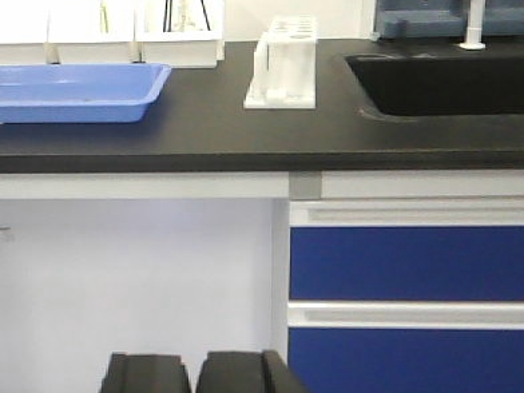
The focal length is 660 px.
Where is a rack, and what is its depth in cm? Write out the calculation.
Location: (284, 63)
Endpoints: (254, 62), (314, 62)
Apparent size = 314 - 254 = 60 px
Real size ≈ 9.1 cm
Depth = focal length * real size / apparent size = 660 * 9.1 / 60 = 100.1 cm
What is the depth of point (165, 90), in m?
1.061
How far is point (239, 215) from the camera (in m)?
1.218
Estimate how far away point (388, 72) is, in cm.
124.3
